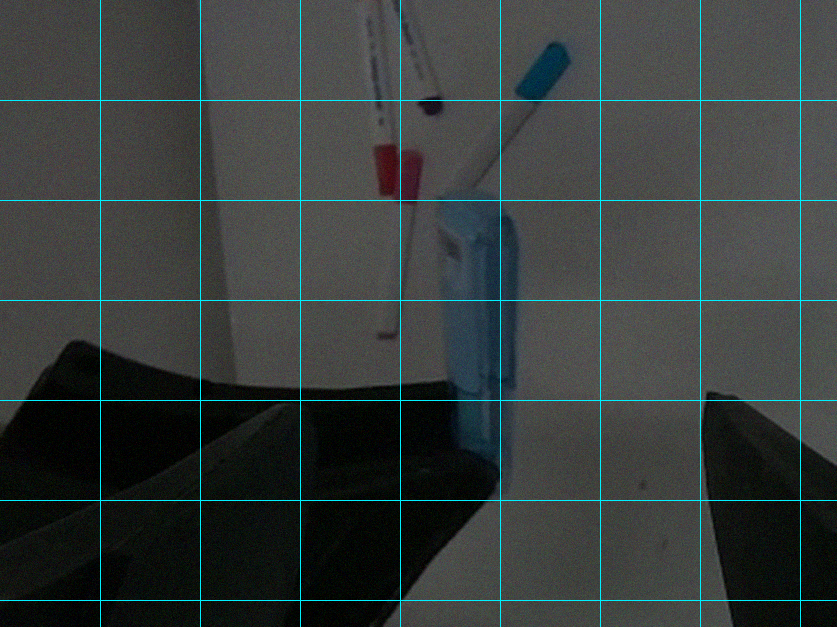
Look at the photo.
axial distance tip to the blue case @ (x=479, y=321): 51 millimeters.
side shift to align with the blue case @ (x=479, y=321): 9 millimeters left.
